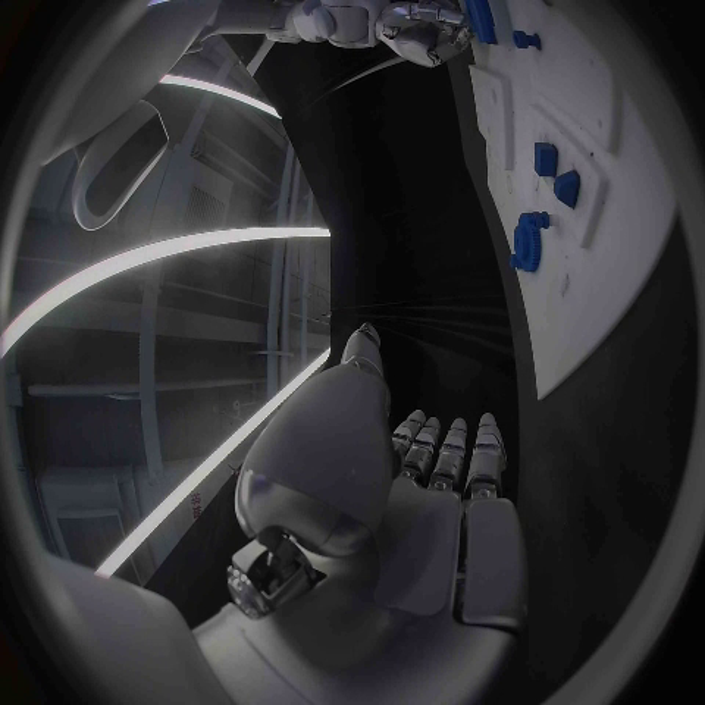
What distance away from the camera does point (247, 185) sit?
6.425 ft

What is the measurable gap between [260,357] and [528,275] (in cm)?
245.1

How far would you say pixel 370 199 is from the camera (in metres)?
1.171

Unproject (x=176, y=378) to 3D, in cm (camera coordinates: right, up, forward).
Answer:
(-178.2, -19.7, 153.8)

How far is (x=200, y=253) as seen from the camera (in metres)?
1.646

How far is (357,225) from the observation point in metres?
1.362

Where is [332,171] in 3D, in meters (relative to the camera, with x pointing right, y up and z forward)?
(-0.151, 0.964, 1.117)

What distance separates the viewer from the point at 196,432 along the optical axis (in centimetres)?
174.8

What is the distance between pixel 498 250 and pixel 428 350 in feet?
2.306

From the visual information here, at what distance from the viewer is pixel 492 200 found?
0.311 meters

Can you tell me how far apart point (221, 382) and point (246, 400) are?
0.341 m

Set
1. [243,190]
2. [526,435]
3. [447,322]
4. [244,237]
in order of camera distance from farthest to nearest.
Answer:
[243,190], [244,237], [447,322], [526,435]

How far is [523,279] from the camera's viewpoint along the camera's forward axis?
8.53 inches

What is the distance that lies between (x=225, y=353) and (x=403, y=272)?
6.303 feet

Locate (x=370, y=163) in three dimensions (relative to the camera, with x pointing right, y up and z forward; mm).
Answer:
(91, 902, 992)

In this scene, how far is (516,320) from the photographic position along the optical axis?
274mm

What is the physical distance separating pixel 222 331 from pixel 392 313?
175.7 cm

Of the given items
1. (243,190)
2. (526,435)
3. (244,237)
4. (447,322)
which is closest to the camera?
(526,435)

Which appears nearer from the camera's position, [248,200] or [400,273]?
[400,273]

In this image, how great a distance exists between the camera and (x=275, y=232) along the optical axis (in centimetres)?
162.1

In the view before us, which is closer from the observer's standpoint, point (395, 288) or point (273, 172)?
point (395, 288)

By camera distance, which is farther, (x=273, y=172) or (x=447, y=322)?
(x=273, y=172)

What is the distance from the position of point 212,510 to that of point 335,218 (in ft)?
5.567
